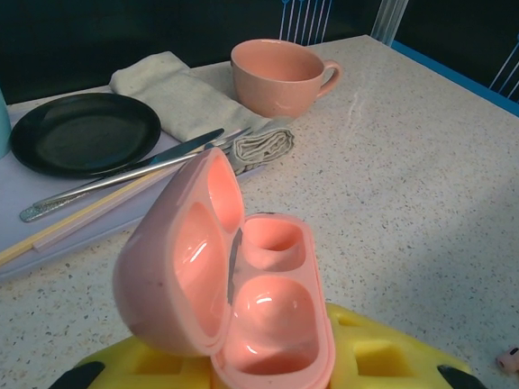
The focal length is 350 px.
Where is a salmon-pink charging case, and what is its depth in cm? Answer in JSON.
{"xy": [213, 283], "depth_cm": 6.8}
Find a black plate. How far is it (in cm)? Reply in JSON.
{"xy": [90, 134], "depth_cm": 38.9}
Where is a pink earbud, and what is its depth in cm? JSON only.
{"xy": [513, 360], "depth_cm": 26.9}
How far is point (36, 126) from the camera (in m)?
0.38
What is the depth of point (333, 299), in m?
0.30
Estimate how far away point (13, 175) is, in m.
0.34
